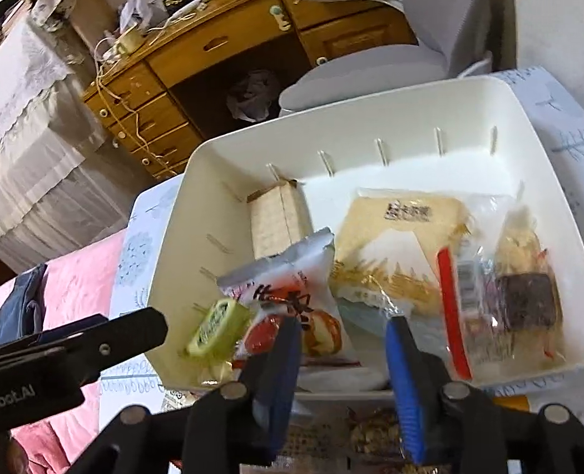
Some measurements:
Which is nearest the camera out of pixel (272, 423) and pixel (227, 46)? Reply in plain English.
Pixel (272, 423) is closer to the camera.

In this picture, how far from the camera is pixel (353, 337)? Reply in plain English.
Looks like 25.7 centimetres.

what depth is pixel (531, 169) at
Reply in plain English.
20.0 centimetres from the camera.

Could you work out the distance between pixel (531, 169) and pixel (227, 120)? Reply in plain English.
Straight line: 135.2 centimetres.

